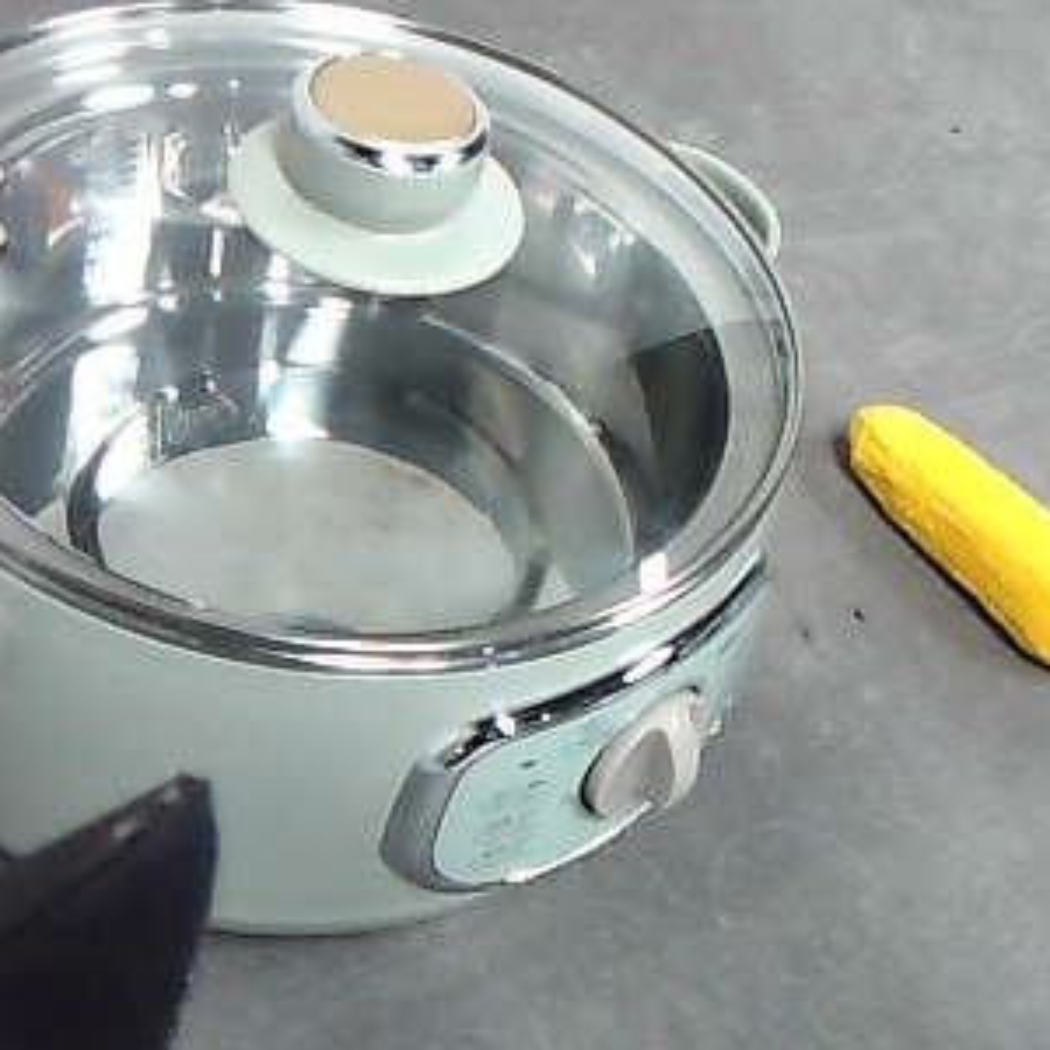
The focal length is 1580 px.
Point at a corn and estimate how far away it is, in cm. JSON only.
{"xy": [1030, 568], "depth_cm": 57.0}
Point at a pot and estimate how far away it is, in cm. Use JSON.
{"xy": [299, 428], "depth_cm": 51.8}
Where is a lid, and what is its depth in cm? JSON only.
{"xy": [285, 323], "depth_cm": 49.1}
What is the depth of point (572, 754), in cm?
37.4
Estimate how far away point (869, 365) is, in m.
0.68
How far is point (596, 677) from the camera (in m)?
0.37
